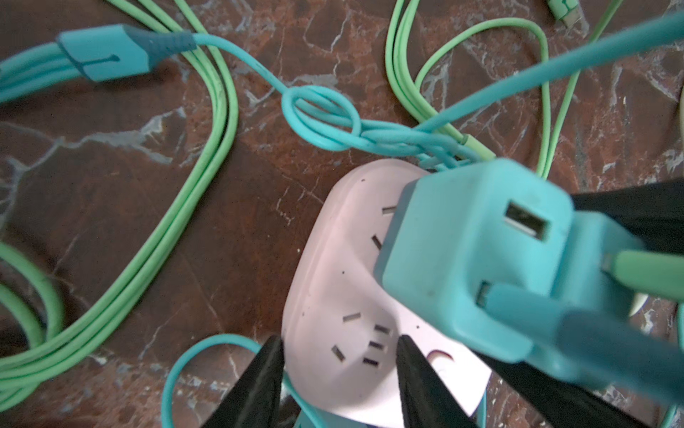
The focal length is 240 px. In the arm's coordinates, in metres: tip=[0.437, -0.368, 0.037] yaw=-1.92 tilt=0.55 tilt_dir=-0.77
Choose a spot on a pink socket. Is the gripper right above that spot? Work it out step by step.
Pink socket: at (343, 296)
Spot straight below the gripper: (338, 351)
Offset right in the image: about 0.001 m
Offset up in the image: about 0.021 m
Image right, in the arm's axes = (cos(yaw), sin(yaw)) = (cos(-1.92), sin(-1.92)) = (-0.342, -0.940)
Image up, in the arm's axes = (-sin(yaw), cos(yaw)) = (0.940, -0.342)
Move = offset right * image right + offset up * image up = 0.001 * (-0.342, -0.940) + 0.021 * (0.940, -0.342) = (0.019, -0.008) m
Target = tip + move = (0.437, -0.368) + (0.019, -0.008) = (0.456, -0.376) m
Distance to move = sqrt(0.019^2 + (-0.008)^2) = 0.021 m
Lined up (within 0.02 m)? 0.021 >= 0.02, so no
